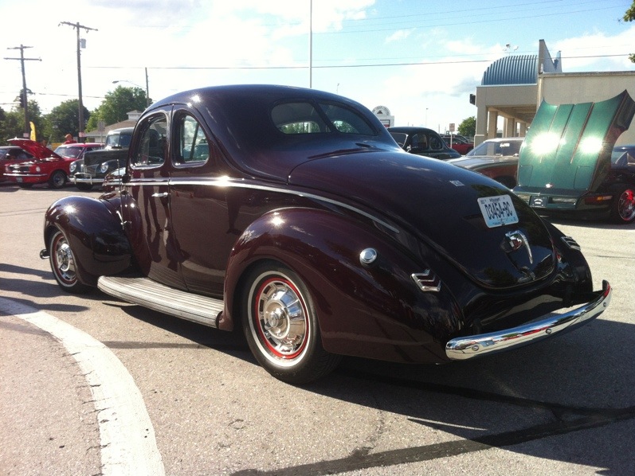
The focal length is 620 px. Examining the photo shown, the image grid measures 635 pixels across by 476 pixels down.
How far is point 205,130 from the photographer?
14.6 ft

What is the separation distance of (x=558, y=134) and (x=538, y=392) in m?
8.48

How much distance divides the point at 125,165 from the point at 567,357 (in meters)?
4.00

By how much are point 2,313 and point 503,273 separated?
440 centimetres

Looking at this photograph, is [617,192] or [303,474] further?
[617,192]

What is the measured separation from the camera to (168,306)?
429 cm

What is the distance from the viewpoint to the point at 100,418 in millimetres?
3319

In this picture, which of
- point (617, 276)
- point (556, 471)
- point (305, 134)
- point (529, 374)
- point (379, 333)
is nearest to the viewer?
point (556, 471)

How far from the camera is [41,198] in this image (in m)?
18.8

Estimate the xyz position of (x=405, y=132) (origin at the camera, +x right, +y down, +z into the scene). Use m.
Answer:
(2.07, -2.47, 14.46)

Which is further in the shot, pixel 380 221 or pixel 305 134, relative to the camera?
pixel 305 134

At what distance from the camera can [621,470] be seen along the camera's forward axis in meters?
2.69

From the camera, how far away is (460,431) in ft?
10.2

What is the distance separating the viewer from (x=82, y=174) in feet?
64.9

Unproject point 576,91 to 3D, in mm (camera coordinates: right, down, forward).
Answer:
(12443, -7026, 29710)

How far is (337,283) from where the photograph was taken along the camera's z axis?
130 inches

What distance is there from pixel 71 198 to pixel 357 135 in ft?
9.61

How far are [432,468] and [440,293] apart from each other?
2.87 feet

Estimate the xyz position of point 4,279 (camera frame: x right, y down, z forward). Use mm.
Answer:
(-3550, 474, 7014)

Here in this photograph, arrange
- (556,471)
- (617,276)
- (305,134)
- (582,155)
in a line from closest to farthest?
(556,471) < (305,134) < (617,276) < (582,155)

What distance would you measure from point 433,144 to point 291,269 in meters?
12.5

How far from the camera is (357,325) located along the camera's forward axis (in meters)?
3.24

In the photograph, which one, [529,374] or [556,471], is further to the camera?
[529,374]
